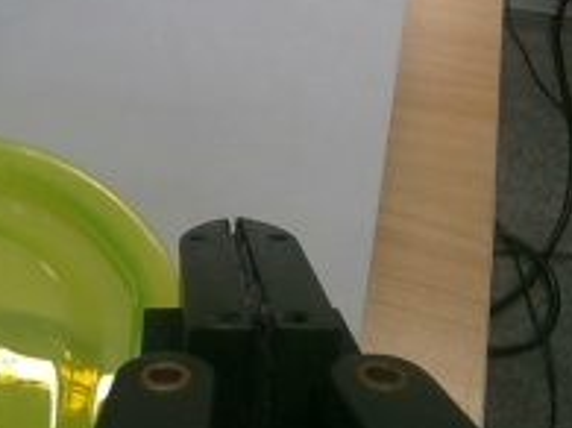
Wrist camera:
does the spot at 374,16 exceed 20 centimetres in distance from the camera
Yes.

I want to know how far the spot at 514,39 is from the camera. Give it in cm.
115 centimetres.

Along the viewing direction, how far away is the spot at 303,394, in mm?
79 millimetres.

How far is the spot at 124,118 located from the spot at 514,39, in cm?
106 centimetres.

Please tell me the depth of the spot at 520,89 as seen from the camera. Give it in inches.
43 inches.

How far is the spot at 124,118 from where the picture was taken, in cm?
21 centimetres.

